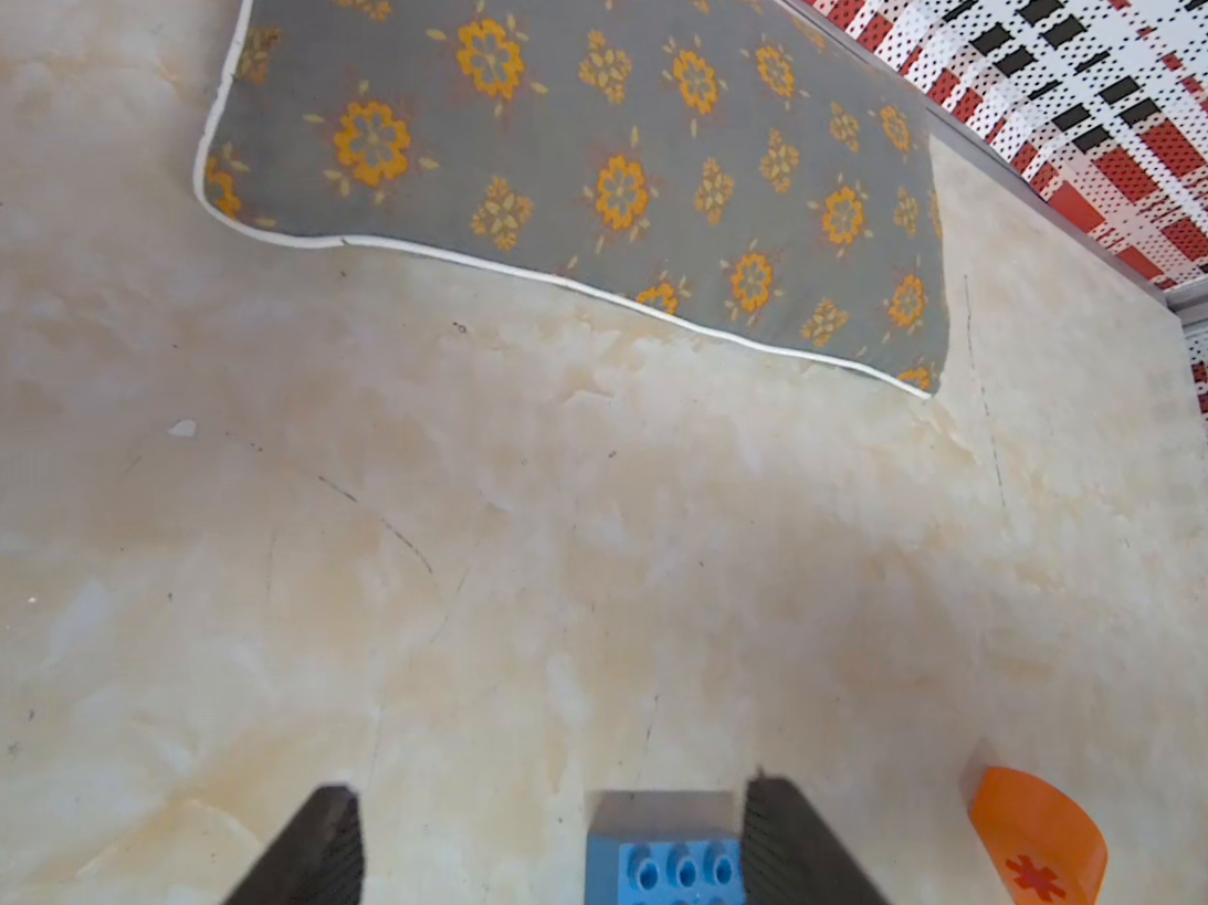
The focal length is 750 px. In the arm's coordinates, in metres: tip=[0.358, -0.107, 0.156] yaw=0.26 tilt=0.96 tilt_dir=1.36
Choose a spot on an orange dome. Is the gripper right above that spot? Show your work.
Orange dome: at (1039, 851)
Going straight down, the gripper lands at: (272, 755)
Error right in the image ≈ 0.342 m
Error up in the image ≈ -0.051 m
Image right, in the arm's axes = (cos(yaw), sin(yaw)) = (cos(0.26), sin(0.26)) = (0.966, 0.257)
Image up, in the arm's axes = (-sin(yaw), cos(yaw)) = (-0.257, 0.966)
Move = error right · image right + error up · image up = 0.342 · (0.966, 0.257) + (-0.051) · (-0.257, 0.966) = (0.343, 0.039) m
Target = tip + move = (0.358, -0.107) + (0.343, 0.039) = (0.701, -0.068) m
Distance to move = √(0.343² + 0.039²) = 0.345 m
Lined up (within 0.02 m)? 0.345 ≥ 0.02, so no
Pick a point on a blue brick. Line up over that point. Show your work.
Blue brick: at (666, 880)
Going straight down, the gripper lands at: (272, 755)
Error right in the image ≈ 0.125 m
Error up in the image ≈ -0.039 m
Image right, in the arm's axes = (cos(yaw), sin(yaw)) = (cos(0.26), sin(0.26)) = (0.966, 0.257)
Image up, in the arm's axes = (-sin(yaw), cos(yaw)) = (-0.257, 0.966)
Move = error right · image right + error up · image up = 0.125 · (0.966, 0.257) + (-0.039) · (-0.257, 0.966) = (0.131, -0.006) m
Target = tip + move = (0.358, -0.107) + (0.131, -0.006) = (0.489, -0.113) m
Distance to move = √(0.131² + (-0.006)²) = 0.131 m
Lined up before the move (within 0.02 m)? 0.131 ≥ 0.02, so no
